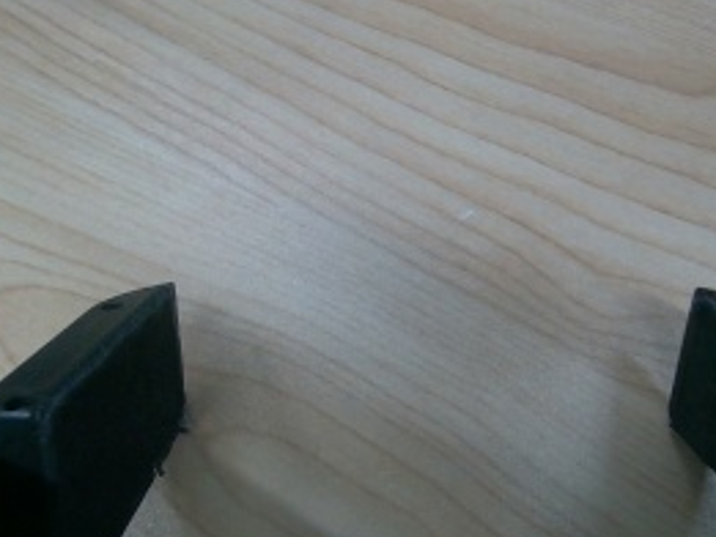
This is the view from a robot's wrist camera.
Query: Checking: how far is pixel (352, 494) from my camera right now?
Result: 0.094 m
Query: camera to pixel (37, 143) distance pls
Result: 0.131 m
Query: Give the depth of pixel (366, 258) relative to the camera.
Result: 0.115 m
Query: For this image, determine the depth of pixel (456, 332).
Result: 0.107 m
Query: Checking: how far is pixel (366, 258) from pixel (654, 505)?
Result: 0.064 m
Query: Where along the depth axis is pixel (654, 505), counting from the camera?
Result: 0.092 m
Query: Estimate the camera's range to pixel (209, 497).
Result: 0.094 m
